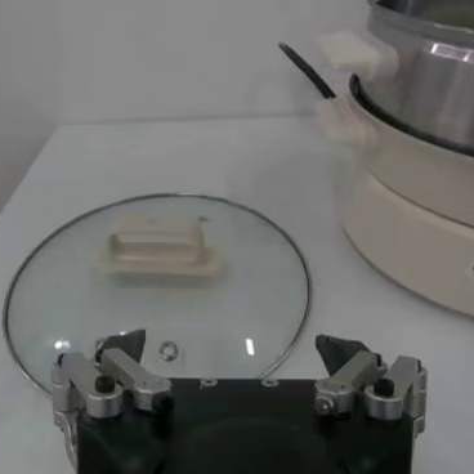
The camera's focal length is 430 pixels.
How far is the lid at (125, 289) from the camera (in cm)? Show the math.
True size ≈ 28.5 cm
Edges: (7, 296), (310, 280)
Size in the image = √((310 - 7)² + (296 - 280)²) = 303 px
Distance from the camera = focal length · true size / size in the image = 430 · 28.5 / 303 = 40.4 cm
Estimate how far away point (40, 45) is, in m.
0.610
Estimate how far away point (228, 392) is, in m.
0.154
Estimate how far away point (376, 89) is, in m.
0.329
